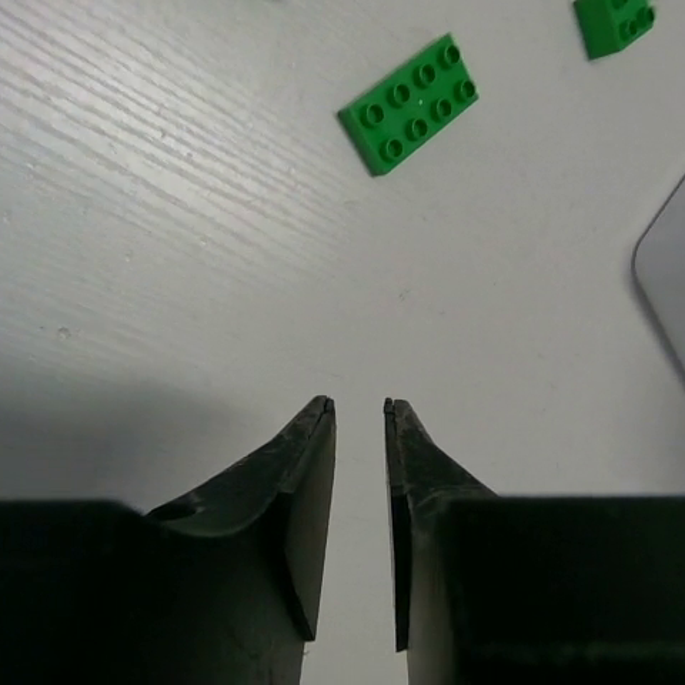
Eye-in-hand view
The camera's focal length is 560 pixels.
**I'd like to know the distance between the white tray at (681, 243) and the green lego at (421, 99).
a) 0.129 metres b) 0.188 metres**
b) 0.188 metres

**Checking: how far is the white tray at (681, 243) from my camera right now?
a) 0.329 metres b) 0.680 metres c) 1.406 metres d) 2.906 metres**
a) 0.329 metres

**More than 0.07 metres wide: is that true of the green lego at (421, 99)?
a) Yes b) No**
b) No

